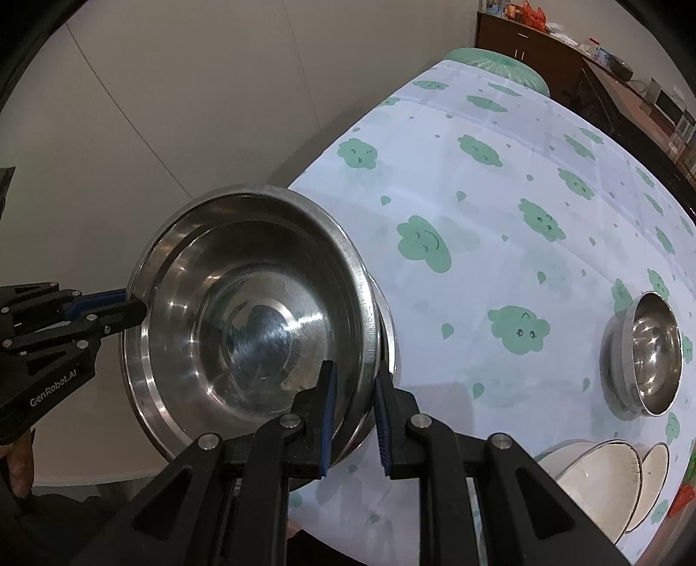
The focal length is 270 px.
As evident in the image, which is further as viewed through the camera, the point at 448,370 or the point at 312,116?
the point at 312,116

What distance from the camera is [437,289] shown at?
230 mm

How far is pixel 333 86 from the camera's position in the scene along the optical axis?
0.552 metres

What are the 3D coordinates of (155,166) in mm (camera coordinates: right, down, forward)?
(-324, -221, 311)

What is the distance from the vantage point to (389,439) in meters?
0.072

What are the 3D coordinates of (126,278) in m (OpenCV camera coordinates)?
(-0.410, -0.040, 0.359)

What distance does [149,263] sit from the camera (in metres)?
0.143

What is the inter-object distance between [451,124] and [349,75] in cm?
49.9

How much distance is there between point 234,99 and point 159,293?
0.435 metres

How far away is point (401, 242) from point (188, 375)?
0.219 metres

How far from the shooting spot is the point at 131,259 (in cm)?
35.4

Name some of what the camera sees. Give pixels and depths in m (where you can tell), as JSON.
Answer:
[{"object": "large steel bowl", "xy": [244, 330], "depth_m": 0.177}, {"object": "small steel bowl", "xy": [648, 348]}, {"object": "cloud-print cloth", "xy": [478, 196], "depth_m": 0.257}]

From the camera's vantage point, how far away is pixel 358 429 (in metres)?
0.106

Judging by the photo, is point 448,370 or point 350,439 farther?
point 448,370

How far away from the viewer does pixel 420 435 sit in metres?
0.070

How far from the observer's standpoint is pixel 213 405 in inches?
6.45

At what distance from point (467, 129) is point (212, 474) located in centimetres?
42.9

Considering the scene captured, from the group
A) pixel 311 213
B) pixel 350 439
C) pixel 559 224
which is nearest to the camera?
pixel 350 439
